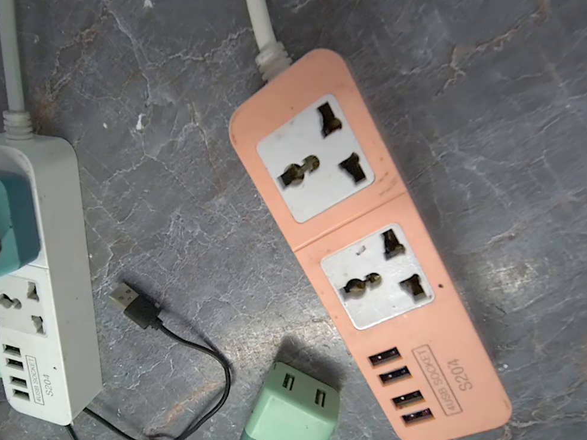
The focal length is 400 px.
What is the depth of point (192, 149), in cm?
19.5
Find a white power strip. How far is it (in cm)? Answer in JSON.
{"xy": [44, 307], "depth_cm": 22.2}
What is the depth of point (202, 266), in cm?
21.7
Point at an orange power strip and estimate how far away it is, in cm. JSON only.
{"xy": [307, 140], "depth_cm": 14.9}
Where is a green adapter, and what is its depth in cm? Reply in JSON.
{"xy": [291, 424], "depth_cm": 20.5}
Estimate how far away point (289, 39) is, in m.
0.166
